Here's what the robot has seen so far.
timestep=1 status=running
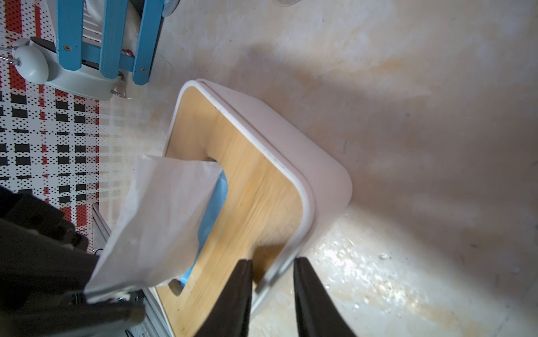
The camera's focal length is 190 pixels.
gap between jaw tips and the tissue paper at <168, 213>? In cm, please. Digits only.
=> 6.2
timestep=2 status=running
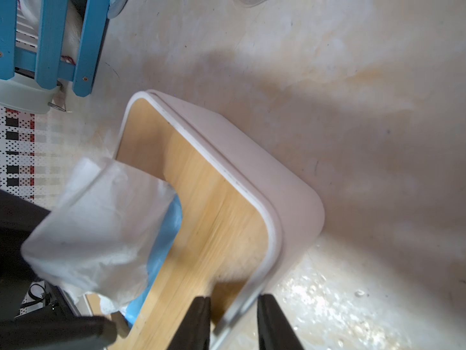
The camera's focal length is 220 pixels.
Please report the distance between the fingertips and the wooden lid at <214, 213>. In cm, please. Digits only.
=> 4.1
